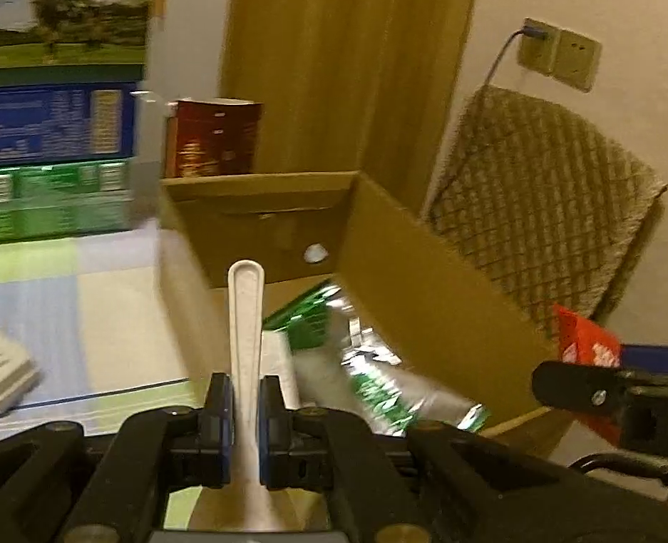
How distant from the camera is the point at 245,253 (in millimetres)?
510

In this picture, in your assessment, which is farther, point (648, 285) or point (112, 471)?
point (648, 285)

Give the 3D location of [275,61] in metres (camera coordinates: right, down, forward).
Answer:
(-0.080, -0.312, 0.751)

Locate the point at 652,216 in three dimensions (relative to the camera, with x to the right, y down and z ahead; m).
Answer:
(0.482, -0.077, 0.699)

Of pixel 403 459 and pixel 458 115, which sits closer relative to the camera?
pixel 403 459

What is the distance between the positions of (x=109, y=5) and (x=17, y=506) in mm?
485

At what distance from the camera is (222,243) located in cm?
49.0

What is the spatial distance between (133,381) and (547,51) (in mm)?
790

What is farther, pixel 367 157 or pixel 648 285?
pixel 367 157

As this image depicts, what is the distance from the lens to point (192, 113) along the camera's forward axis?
1.693 ft

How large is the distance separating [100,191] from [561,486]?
1.776ft

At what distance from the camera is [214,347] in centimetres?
31.3

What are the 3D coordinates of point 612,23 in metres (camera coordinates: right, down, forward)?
(0.442, -0.369, 0.682)

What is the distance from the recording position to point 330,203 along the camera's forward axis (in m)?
0.53

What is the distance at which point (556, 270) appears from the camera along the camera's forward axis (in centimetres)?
78.2

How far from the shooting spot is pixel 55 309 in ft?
1.44

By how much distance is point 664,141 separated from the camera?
66.0 cm

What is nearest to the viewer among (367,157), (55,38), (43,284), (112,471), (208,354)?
(112,471)

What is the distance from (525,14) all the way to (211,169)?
0.62m

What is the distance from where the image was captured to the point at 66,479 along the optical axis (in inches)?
2.95

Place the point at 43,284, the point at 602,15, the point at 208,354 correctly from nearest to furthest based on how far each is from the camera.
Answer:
the point at 208,354
the point at 43,284
the point at 602,15

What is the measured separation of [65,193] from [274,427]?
48.5 centimetres

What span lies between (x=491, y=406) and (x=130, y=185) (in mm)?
419
